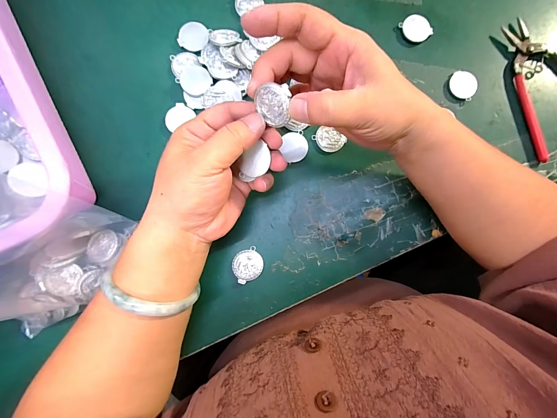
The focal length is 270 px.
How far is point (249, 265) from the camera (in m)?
0.264
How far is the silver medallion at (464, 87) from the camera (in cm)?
29.1
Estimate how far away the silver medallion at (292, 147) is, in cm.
27.5
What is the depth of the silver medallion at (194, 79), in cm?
26.6
